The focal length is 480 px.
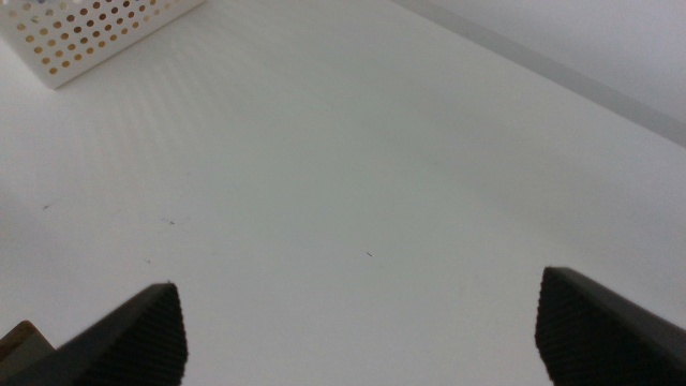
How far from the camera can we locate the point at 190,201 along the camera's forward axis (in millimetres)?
499

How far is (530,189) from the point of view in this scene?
1.659 ft

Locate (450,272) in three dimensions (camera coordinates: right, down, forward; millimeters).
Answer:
(109, 73, 458)

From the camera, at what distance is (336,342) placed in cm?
42.5

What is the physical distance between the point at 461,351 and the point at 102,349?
38.2 centimetres

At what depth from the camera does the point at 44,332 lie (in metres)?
0.43

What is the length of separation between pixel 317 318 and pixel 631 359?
36.8cm

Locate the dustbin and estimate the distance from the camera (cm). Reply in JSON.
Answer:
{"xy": [97, 26], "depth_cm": 57.0}

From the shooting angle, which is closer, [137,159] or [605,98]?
[137,159]

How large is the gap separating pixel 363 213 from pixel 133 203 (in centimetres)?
23.6

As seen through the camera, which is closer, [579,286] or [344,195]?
[579,286]

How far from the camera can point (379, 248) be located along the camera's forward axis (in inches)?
18.55

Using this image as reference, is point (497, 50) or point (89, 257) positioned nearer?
point (89, 257)

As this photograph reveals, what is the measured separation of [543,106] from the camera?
1.854ft

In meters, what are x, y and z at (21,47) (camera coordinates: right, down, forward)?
(-0.335, -0.158, 0.519)

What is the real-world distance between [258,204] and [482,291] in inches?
9.22

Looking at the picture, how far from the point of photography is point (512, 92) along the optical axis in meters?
0.58

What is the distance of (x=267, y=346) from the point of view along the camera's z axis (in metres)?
0.42
